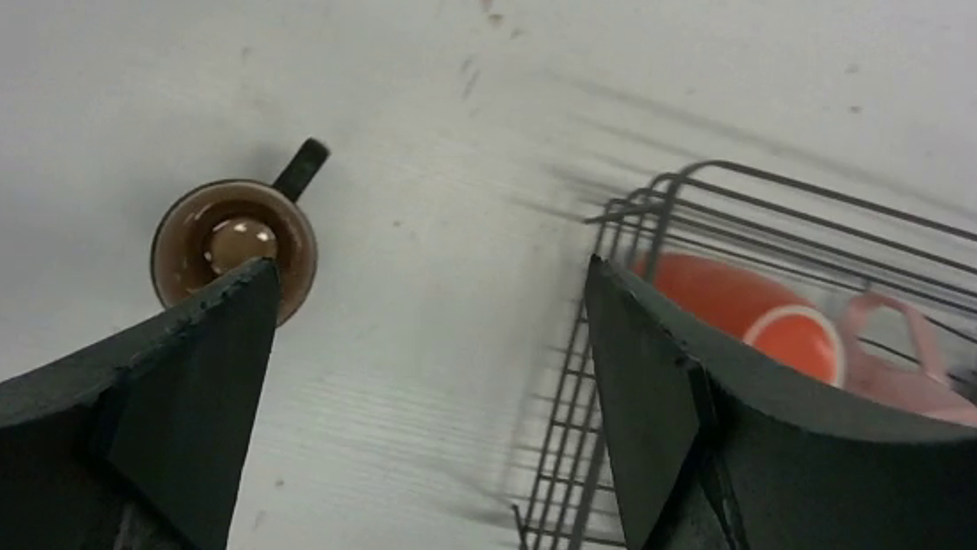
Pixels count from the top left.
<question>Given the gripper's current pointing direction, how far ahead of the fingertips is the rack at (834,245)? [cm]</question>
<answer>approx. 19.9 centimetres</answer>
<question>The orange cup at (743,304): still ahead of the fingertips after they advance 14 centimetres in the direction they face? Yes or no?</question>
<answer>no</answer>
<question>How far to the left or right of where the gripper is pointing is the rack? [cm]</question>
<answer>right by 25.9 centimetres</answer>
